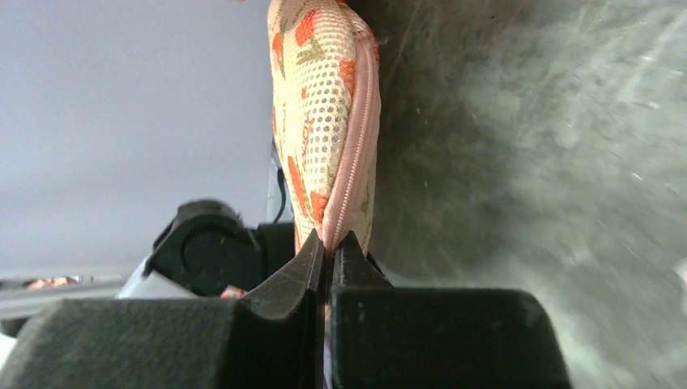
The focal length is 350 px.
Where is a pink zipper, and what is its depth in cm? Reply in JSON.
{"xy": [347, 198], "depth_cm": 11.7}
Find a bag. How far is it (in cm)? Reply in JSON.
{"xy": [322, 42], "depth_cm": 13.4}
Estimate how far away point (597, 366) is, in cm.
11.7
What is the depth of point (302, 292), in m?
0.08
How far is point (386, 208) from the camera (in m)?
0.25
